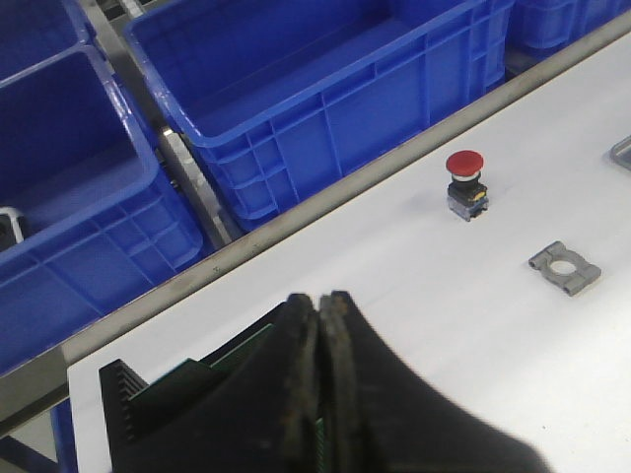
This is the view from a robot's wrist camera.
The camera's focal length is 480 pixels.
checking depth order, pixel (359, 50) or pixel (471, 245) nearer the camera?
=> Pixel (471, 245)
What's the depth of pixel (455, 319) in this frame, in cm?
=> 47.7 cm
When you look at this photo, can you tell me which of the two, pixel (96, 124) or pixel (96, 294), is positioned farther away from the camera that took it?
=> Pixel (96, 124)
